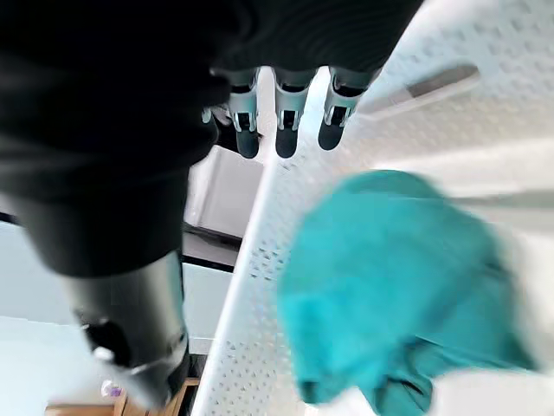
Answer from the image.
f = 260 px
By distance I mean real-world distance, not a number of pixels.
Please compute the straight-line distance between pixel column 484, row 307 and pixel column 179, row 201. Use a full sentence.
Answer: Measured in 3D, the distance from pixel column 484, row 307 to pixel column 179, row 201 is 18 centimeters.
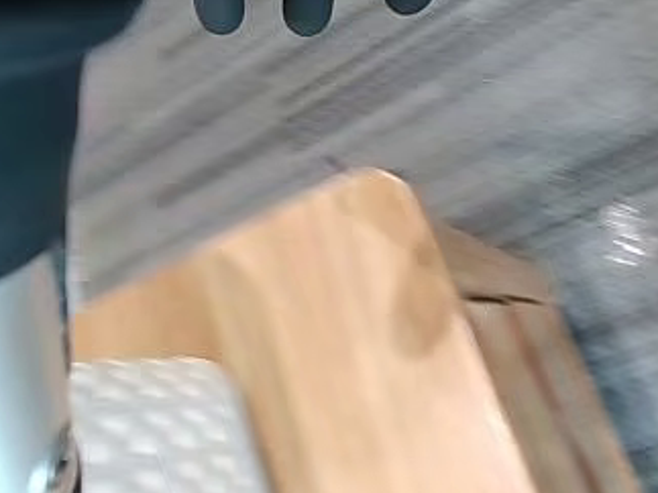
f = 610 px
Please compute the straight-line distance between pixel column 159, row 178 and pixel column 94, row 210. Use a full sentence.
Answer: Measured in 3D, the distance from pixel column 159, row 178 to pixel column 94, row 210 is 13 centimeters.
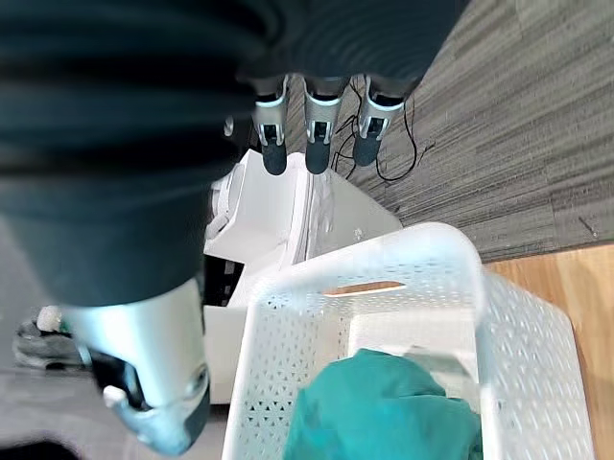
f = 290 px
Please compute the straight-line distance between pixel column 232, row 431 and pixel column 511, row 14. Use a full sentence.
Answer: Measured in 3D, the distance from pixel column 232, row 431 to pixel column 511, row 14 is 120 centimeters.
